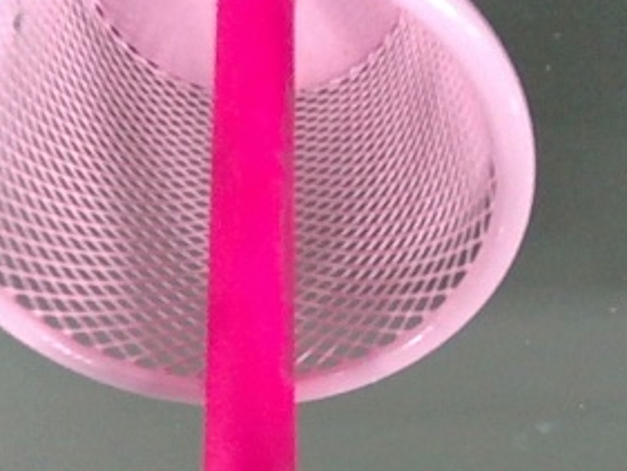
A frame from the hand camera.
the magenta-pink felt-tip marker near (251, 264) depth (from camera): 14 cm
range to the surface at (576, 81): 22 cm
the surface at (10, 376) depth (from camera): 30 cm
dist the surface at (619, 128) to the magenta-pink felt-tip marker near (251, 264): 14 cm
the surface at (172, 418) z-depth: 32 cm
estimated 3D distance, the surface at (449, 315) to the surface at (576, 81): 11 cm
